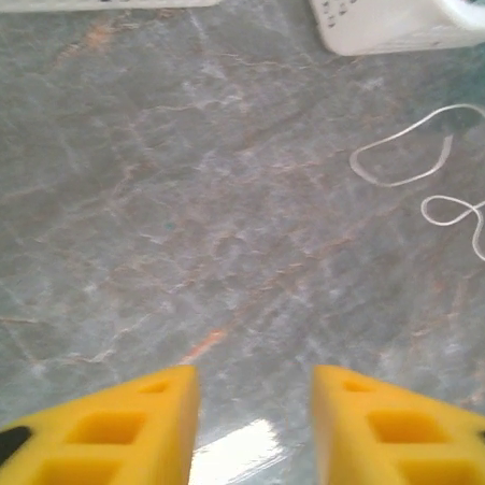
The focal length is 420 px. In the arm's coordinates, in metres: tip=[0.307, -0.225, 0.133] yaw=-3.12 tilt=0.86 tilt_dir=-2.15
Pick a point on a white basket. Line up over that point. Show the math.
White basket: at (372, 11)
Going straight down, the gripper lands at: (113, 354)
Offset right in the picture ≈ 0.124 m
Offset up in the picture ≈ 0.193 m
Picture right, in the arm's axes = (cos(yaw), sin(yaw)) = (cos(-3.12), sin(-3.12)) = (-1.000, -0.022)
Picture up, in the arm's axes = (-sin(yaw), cos(yaw)) = (0.022, -1.000)
Move = offset right × picture right + offset up × picture up = 0.124 × (-1.000, -0.022) + 0.193 × (0.022, -1.000) = (-0.120, -0.196) m
New position = tip + move = (0.307, -0.225) + (-0.120, -0.196) = (0.187, -0.421) m
Length of the move = √((-0.120)² + (-0.196)²) = 0.230 m
Lined up before moving (within 0.02 m)? 0.230 ≥ 0.02, so no
